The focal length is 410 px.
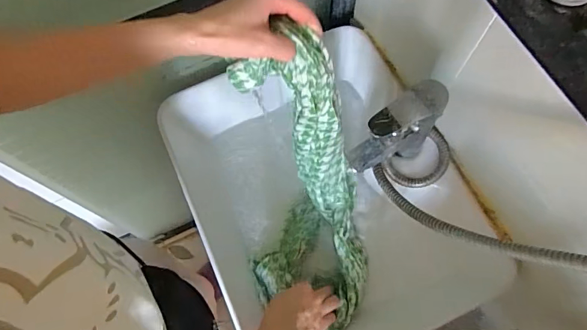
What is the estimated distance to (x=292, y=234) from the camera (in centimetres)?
62.2

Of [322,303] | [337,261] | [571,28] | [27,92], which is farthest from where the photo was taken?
[337,261]

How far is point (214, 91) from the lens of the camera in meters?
0.622

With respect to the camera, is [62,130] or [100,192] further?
[100,192]

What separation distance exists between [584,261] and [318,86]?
10.18 inches

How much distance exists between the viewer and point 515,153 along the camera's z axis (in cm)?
46.6

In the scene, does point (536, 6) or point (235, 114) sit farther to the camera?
point (235, 114)

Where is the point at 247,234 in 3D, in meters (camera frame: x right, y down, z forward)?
(-0.070, 0.106, 0.628)

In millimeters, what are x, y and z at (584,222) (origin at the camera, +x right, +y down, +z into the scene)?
(279, 55, 410)

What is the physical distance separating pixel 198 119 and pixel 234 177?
108 mm

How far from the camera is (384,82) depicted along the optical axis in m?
0.650

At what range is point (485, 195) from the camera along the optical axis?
0.547 meters

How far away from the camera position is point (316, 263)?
609mm

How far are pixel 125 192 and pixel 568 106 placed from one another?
2.364ft

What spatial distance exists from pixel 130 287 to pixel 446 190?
404mm

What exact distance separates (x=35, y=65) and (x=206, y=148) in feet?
1.157

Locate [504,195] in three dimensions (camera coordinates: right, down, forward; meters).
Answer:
(0.256, 0.038, 0.515)

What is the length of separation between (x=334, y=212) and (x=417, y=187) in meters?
0.122

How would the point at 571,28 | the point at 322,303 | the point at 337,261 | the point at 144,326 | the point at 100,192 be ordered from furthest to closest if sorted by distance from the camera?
1. the point at 100,192
2. the point at 337,261
3. the point at 322,303
4. the point at 144,326
5. the point at 571,28

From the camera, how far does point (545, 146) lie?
420mm

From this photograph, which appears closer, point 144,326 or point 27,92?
point 27,92

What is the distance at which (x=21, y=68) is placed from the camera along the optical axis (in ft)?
1.075

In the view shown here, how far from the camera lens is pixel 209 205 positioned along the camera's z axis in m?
0.644
